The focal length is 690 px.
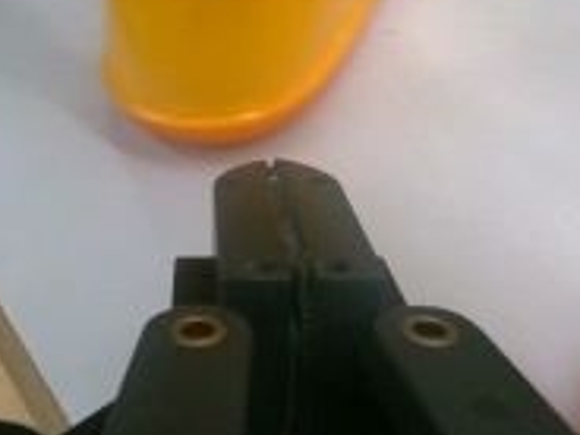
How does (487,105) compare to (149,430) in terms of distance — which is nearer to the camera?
(149,430)

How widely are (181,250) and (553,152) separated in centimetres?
10.5

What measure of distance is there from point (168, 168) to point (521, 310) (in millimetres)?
95

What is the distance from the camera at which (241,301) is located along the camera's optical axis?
0.08 meters

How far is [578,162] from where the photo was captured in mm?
193

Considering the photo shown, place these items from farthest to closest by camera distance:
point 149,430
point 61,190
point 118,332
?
point 61,190 → point 118,332 → point 149,430

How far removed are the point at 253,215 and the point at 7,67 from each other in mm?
152

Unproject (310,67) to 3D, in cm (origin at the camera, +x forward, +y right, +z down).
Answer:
(19.6, 0.5, -4.3)

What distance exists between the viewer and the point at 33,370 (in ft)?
0.50

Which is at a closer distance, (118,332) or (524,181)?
(118,332)

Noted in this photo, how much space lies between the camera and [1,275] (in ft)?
0.54

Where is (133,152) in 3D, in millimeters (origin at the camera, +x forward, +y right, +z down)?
(189, -44, -18)

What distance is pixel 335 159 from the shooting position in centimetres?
19.1

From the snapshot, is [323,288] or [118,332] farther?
[118,332]

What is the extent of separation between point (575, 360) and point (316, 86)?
0.10 metres

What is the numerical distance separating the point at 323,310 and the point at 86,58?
0.16 meters

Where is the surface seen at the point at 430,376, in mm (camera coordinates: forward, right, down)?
(66, 13, 15)

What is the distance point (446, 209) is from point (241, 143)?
0.06 m

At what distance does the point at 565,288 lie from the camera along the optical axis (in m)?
0.17

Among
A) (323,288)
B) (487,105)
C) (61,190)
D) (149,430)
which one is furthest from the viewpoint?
(487,105)

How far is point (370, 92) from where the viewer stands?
8.14 inches

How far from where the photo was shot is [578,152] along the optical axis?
0.641 ft

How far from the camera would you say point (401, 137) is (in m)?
0.20
